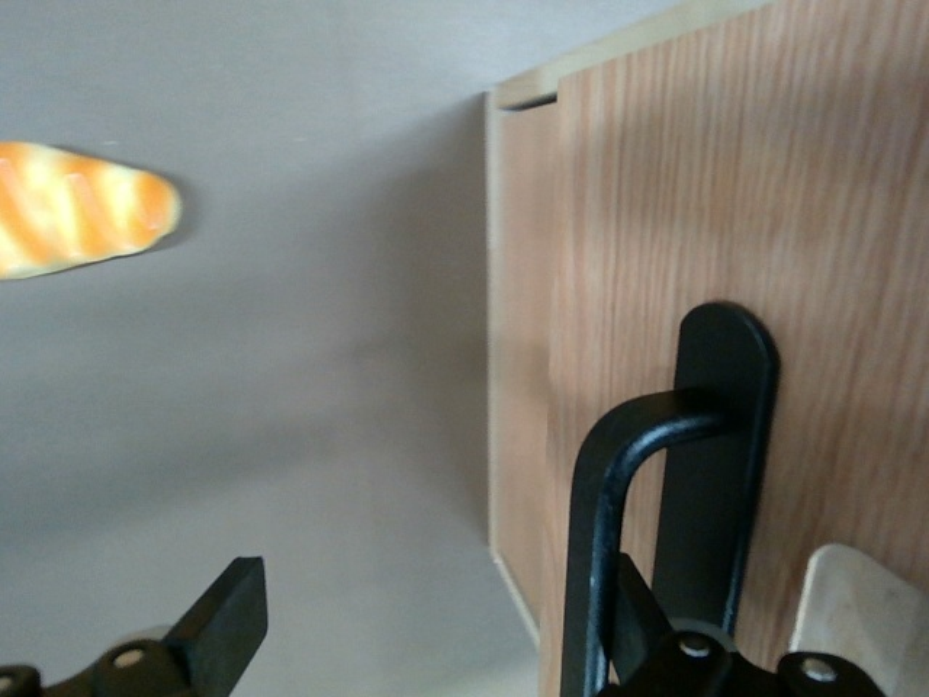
What planar move lines the claw up with the top drawer at [786, 205], no forward motion? right by 8.4 centimetres and up by 9.2 centimetres
